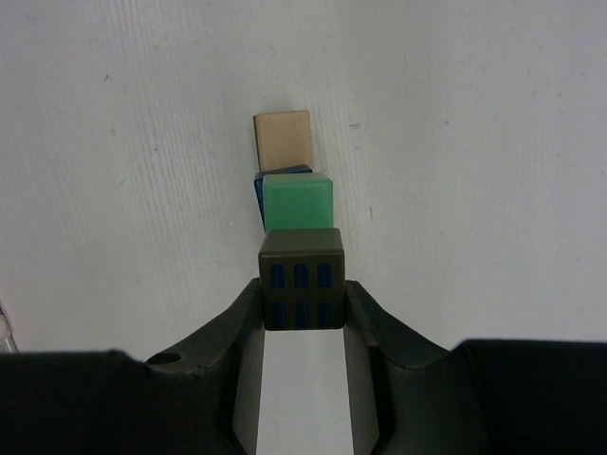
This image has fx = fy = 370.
* **the green block at (297, 202) or the tan base block at (282, 137) in front:** green block
* **Euclidean distance the tan base block at (282, 137) to the green block at (297, 202) (millimeters):** 66
* **measured distance point (476, 256) to point (169, 365) (millimeters):** 265
* **point (414, 136) range from camera (millimeters):** 254
* **real distance point (7, 101) to point (220, 303) (millimeters):** 184
* **camera-to-point (517, 160) distance (millimeters):** 265
* **point (7, 101) vs point (319, 410) farther:** point (319, 410)
* **nearer to lens (point (220, 303) / point (169, 365)):** point (169, 365)
